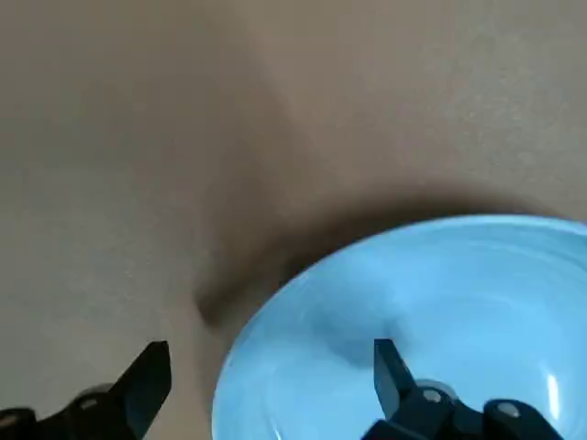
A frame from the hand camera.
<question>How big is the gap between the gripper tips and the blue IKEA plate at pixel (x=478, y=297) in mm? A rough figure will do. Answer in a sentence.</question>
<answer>The blue IKEA plate is located 85 mm from the end effector's fingertips.</answer>
